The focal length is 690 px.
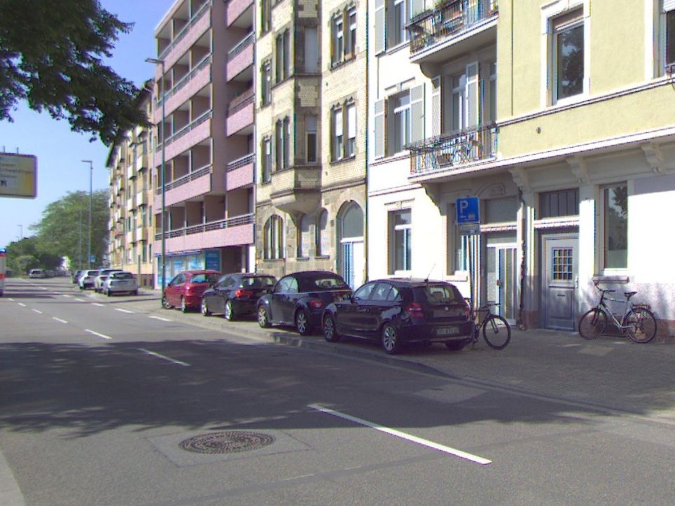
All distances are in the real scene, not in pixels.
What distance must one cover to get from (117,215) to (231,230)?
44232mm

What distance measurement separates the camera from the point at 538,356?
1182 cm

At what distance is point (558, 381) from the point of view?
9.83 m

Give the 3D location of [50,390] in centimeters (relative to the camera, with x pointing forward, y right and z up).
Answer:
(940, -361, -170)

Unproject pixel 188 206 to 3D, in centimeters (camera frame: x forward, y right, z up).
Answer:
(4612, -935, 285)

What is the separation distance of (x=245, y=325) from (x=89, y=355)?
6.41 m

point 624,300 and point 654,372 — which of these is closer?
point 654,372

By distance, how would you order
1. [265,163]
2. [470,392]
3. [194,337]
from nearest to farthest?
[470,392] < [194,337] < [265,163]

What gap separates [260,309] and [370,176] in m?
6.64

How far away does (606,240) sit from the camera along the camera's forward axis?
51.2 feet

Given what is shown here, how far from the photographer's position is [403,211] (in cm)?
2439

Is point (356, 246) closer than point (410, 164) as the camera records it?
No

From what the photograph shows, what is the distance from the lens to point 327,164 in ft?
87.1

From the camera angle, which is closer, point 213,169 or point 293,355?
point 293,355

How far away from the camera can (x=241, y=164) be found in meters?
35.2

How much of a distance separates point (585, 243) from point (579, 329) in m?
2.10

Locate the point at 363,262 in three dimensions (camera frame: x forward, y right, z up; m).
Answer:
(24.08, 0.96, -0.32)

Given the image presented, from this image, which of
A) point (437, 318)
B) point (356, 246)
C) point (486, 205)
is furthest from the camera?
point (356, 246)

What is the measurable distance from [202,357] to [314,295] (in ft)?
15.6

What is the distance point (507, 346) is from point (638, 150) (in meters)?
4.92

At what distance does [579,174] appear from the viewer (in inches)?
602

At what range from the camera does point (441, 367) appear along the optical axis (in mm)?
11399

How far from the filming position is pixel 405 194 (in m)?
21.8
